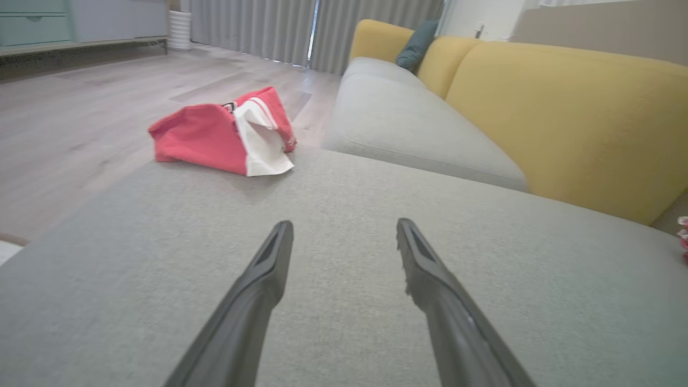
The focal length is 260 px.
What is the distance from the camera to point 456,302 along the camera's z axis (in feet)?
0.221

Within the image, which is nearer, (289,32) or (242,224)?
(242,224)

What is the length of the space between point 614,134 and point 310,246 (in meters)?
0.723

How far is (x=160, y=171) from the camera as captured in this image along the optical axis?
327 millimetres

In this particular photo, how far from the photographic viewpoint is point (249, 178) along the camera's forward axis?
0.334 metres

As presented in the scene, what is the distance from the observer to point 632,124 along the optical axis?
1.730ft

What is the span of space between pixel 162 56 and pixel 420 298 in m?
3.207

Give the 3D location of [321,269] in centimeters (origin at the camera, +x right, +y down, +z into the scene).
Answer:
(-2.0, 5.7, 23.4)

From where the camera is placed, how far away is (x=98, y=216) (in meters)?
0.246

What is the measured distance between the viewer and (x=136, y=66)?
1.940m

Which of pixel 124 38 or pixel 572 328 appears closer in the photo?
pixel 572 328

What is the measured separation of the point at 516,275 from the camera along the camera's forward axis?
0.893ft

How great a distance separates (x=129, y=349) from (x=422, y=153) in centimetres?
63.2

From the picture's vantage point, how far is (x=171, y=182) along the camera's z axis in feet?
1.007

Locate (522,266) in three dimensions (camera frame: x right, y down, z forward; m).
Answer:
(0.197, 0.068, 0.285)

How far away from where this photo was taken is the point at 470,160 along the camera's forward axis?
66.9cm

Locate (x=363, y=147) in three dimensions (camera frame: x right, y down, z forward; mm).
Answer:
(46, -141, 638)

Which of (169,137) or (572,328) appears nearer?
(572,328)

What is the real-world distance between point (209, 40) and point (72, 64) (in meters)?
2.000

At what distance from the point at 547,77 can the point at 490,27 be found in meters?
1.443

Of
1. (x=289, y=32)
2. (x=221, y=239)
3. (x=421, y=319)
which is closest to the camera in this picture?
(x=421, y=319)

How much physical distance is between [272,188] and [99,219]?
17.2 cm

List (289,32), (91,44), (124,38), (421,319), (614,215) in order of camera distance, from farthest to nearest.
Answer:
(289,32), (124,38), (91,44), (614,215), (421,319)
